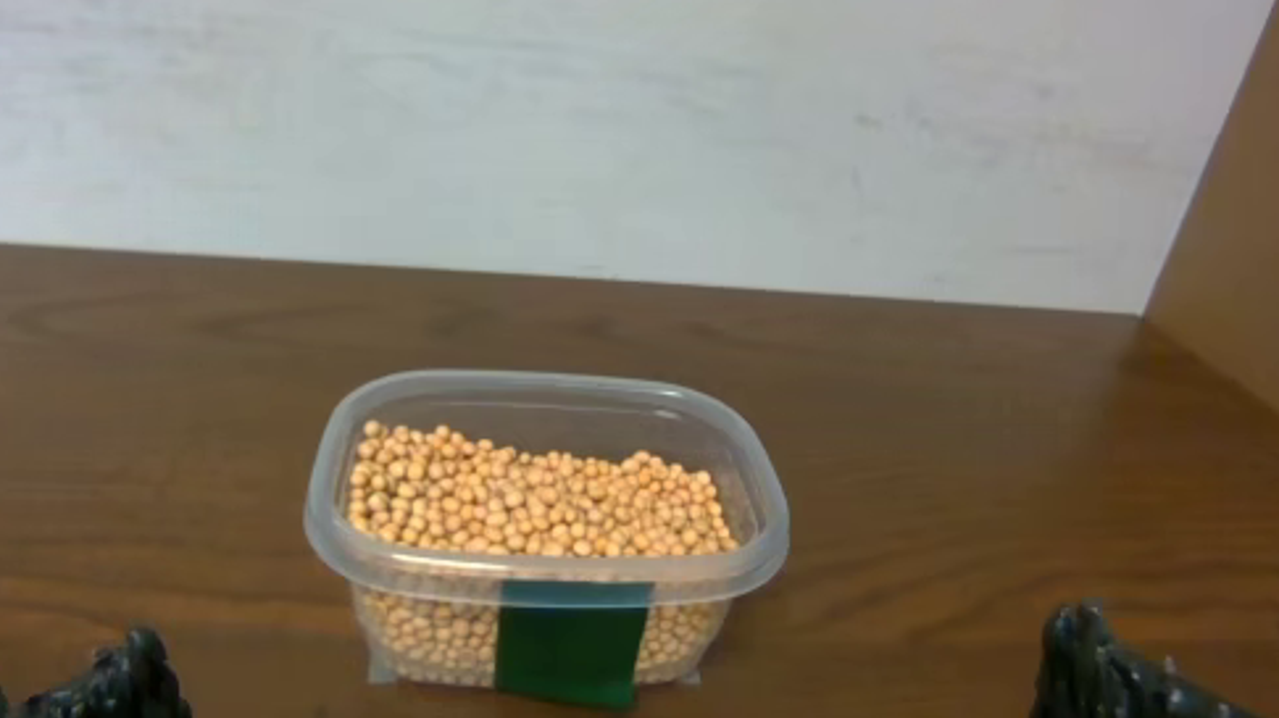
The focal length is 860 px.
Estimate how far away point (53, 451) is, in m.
0.39
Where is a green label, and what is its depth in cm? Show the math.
Pixel: (572, 624)
Edge pixels: (501, 632), (637, 647)
Apparent size = sqrt((637 - 501)^2 + (647 - 632)^2) = 137 px
Real size ≈ 4.5 cm
Distance = focal length * real size / apparent size = 860 * 4.5 / 137 = 28.2 cm
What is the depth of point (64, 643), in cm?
29.9
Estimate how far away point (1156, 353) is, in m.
0.63
